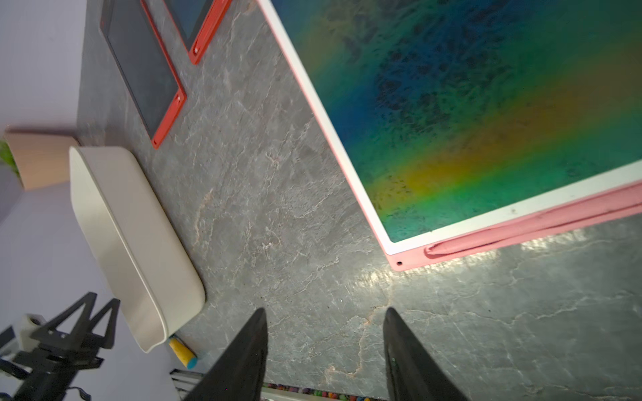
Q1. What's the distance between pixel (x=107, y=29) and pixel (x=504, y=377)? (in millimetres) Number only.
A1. 672

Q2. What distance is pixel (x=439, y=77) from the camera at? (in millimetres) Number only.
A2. 151

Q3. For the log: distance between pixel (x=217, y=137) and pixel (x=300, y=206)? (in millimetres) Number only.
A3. 147

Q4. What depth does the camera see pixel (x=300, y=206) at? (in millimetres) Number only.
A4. 244

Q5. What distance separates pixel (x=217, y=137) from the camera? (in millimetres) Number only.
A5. 292

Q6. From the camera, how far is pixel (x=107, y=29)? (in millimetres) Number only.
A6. 377

